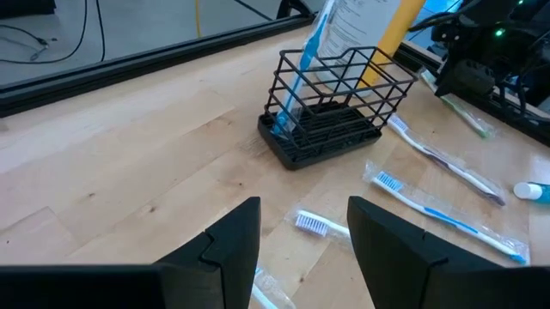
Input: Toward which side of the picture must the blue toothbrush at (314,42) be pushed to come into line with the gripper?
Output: left
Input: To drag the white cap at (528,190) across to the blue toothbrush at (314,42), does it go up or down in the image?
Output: up
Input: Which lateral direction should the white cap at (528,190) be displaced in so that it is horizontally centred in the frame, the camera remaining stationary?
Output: left
